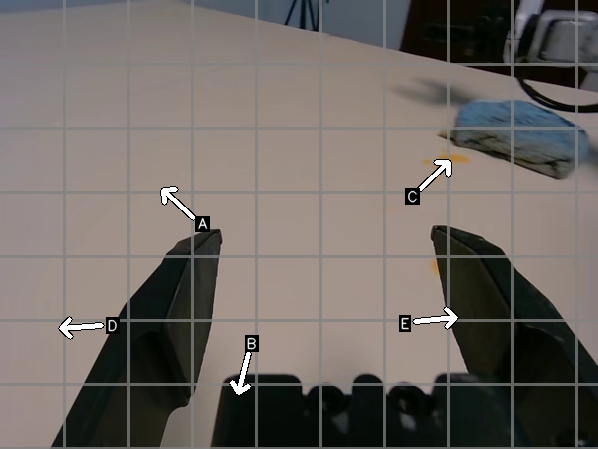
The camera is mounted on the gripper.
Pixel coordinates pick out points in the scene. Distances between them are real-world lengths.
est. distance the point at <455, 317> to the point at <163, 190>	26 centimetres.
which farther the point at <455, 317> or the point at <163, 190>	The point at <163, 190>.
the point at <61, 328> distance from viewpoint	20 centimetres.
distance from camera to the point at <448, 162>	41 centimetres.
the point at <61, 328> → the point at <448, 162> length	38 centimetres.
